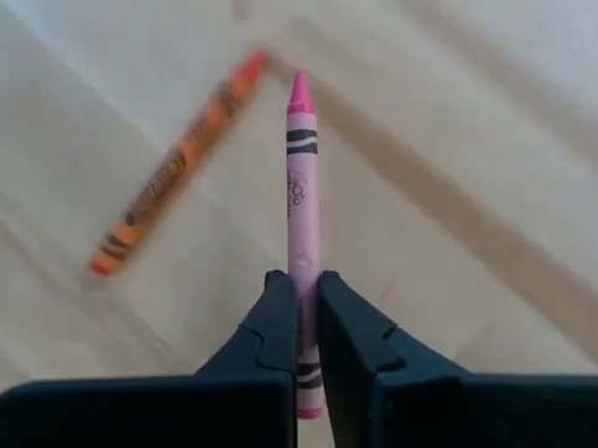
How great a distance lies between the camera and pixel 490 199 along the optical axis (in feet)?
0.419

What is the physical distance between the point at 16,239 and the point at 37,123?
0.041 metres

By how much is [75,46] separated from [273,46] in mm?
69

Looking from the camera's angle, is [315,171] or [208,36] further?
[208,36]

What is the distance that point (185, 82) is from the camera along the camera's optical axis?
13.2 cm

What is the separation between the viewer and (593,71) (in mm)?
127

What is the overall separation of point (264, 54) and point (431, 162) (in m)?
0.064

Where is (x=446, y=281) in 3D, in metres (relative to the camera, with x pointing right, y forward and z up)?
(0.046, 0.128, -0.018)

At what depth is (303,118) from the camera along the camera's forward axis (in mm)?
108

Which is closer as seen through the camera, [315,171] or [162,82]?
[315,171]

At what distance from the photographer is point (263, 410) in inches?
1.34

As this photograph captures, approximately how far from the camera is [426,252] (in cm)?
12.8

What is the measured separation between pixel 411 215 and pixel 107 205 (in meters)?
0.100

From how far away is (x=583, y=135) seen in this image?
127 millimetres

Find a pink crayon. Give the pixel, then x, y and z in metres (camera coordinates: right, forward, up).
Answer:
(298, 187), at (0.000, 0.105, 0.010)

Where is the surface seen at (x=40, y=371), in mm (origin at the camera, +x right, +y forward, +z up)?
(-89, 133, -51)

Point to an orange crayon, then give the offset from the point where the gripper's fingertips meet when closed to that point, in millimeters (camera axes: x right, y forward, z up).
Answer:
(175,162), offset (-45, 20, 39)

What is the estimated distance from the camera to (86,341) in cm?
13.2
